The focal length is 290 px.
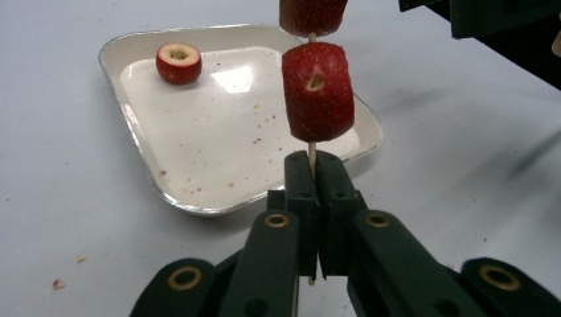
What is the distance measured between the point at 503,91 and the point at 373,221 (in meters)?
0.36

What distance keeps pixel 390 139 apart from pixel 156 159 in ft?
0.55

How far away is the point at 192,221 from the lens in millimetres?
142

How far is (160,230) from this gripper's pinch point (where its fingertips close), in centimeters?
7.5

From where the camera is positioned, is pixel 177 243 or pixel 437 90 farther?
pixel 437 90

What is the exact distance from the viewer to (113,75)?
18.1cm

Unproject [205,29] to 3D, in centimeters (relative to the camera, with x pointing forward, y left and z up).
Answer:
(22.1, 5.8, 10.0)

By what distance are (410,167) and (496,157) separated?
9.4 cm

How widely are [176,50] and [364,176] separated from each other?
0.496 feet

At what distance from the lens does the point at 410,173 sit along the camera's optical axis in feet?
0.66

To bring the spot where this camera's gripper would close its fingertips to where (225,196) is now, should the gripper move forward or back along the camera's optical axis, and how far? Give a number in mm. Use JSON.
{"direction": "forward", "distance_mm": 38}

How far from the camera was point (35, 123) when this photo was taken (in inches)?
6.11

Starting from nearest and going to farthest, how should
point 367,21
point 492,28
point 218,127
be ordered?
point 492,28, point 218,127, point 367,21

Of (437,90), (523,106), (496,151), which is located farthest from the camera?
(523,106)

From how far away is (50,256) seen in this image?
0.386 feet

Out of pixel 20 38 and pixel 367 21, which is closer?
pixel 20 38

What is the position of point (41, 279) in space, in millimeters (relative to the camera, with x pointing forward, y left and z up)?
(112, 94, -47)

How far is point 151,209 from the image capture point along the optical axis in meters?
0.14

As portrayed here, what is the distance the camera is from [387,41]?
0.34m

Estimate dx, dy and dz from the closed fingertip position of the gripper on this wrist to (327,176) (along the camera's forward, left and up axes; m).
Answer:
(-0.029, -0.004, 0.002)

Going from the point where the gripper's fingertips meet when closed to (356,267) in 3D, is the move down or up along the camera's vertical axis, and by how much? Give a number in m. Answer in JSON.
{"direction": "down", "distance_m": 0.019}

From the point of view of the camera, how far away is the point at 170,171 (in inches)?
6.04

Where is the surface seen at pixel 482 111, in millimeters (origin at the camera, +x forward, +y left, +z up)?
(283, -200, 47)

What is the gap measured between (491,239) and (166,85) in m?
0.23

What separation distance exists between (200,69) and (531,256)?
24.5 centimetres

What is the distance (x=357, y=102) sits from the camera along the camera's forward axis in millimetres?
210
